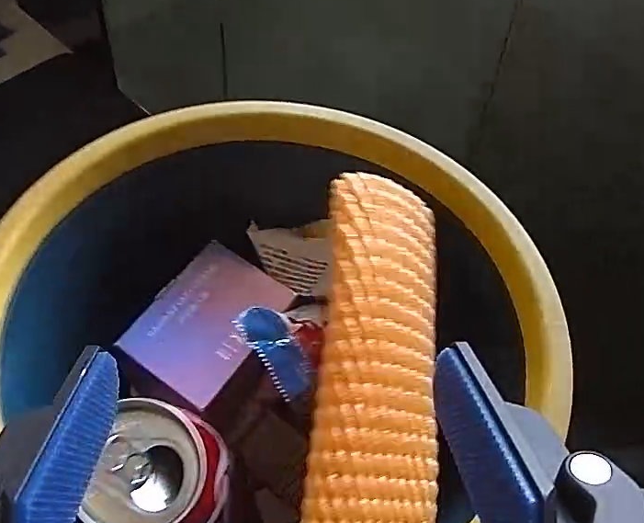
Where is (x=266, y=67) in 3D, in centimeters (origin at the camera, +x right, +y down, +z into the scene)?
(-7.0, -25.2, 70.6)

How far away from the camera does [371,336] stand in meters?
0.203

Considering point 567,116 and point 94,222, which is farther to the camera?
point 567,116

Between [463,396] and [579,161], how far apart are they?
41.5cm

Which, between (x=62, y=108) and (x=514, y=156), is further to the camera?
(x=62, y=108)

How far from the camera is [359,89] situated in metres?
0.606

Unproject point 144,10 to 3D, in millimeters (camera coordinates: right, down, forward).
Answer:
(-294, -421, 853)

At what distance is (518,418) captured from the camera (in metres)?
0.091

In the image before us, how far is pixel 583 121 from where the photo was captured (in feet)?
1.390

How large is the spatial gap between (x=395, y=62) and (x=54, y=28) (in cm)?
111.7

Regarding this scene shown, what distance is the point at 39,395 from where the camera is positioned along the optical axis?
0.238m

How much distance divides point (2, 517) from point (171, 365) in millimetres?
178

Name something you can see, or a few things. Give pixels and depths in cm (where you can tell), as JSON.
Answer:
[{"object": "orange foam net", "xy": [374, 375]}, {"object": "purple box", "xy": [198, 327], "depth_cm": 25.7}, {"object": "yellow-rimmed trash bin", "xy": [541, 289], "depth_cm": 22.5}, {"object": "red can", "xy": [162, 476]}]

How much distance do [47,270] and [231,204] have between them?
98 millimetres

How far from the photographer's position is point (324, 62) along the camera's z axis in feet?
2.043

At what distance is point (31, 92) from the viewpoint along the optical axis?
3.917ft

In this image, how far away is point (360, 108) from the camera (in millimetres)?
625

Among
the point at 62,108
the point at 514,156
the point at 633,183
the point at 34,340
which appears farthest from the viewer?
the point at 62,108
